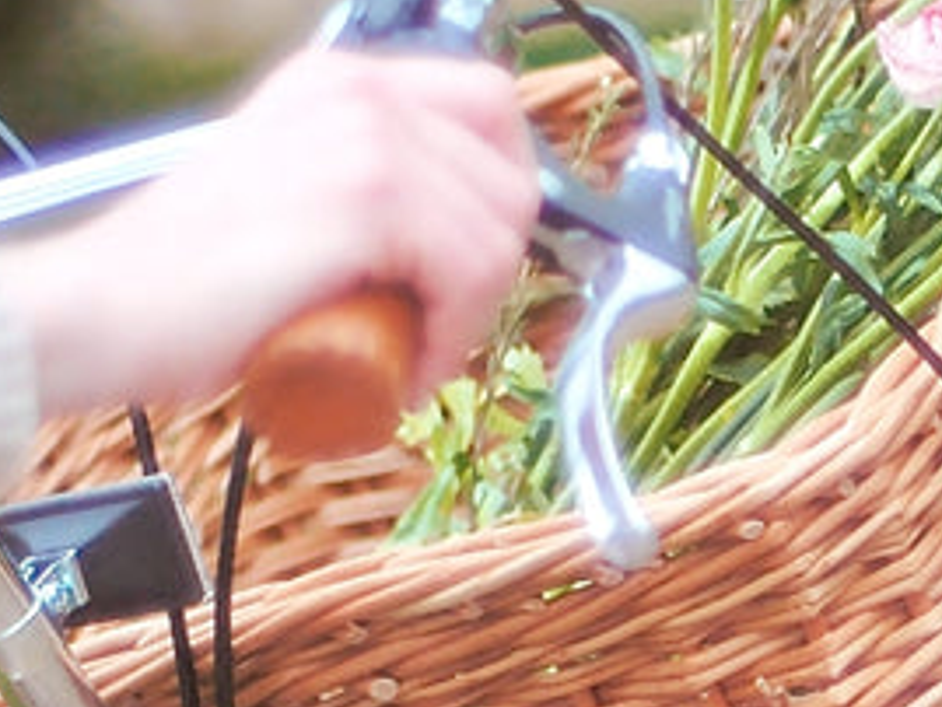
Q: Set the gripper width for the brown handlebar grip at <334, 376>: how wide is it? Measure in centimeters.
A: To fit around the brown handlebar grip at <334, 376>, the fingers should spread 2.9 centimeters.
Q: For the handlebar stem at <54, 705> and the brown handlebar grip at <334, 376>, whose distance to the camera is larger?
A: Measured from the camera, the farther of the handlebar stem at <54, 705> and the brown handlebar grip at <334, 376> is the handlebar stem.
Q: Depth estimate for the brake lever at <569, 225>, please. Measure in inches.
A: The z-distance from the camera to the brake lever at <569, 225> is 39.6 inches.
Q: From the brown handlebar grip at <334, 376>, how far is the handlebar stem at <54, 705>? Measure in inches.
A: The distance of the brown handlebar grip at <334, 376> from the handlebar stem at <54, 705> is about 7.5 inches.
